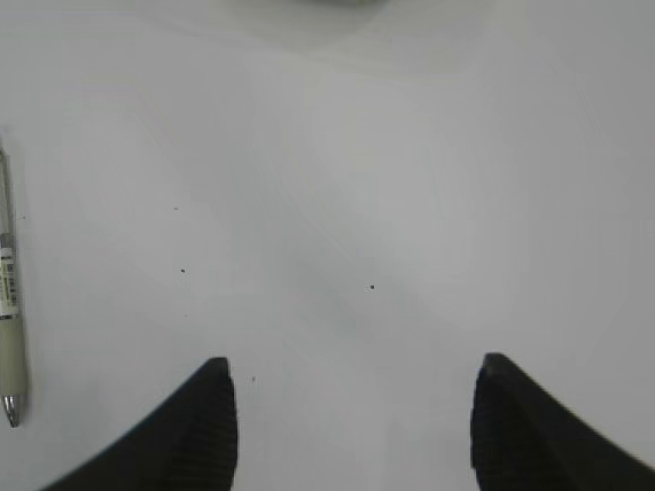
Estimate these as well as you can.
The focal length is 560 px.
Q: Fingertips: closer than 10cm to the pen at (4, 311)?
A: no
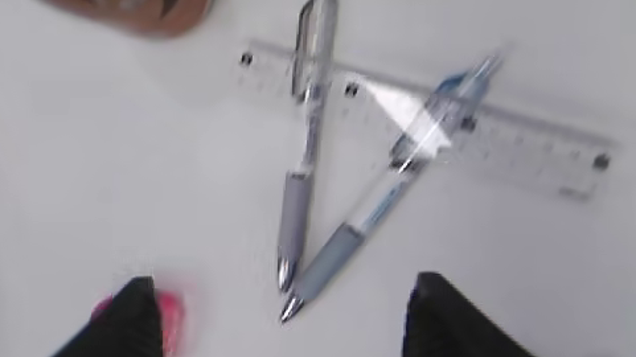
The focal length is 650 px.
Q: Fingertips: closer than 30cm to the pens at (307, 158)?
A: yes
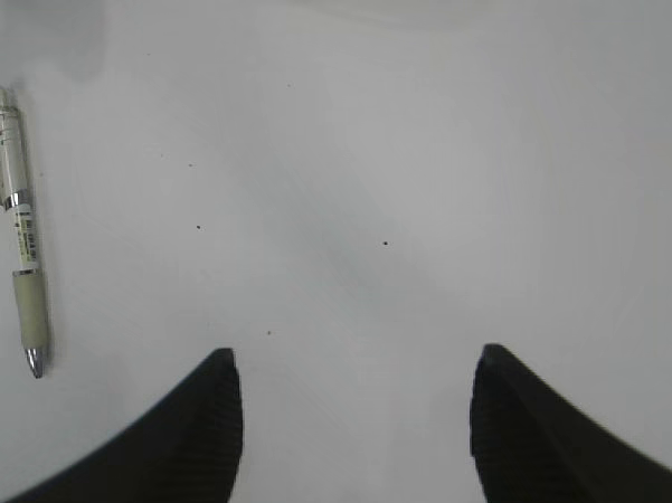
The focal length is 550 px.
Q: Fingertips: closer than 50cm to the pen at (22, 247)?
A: yes
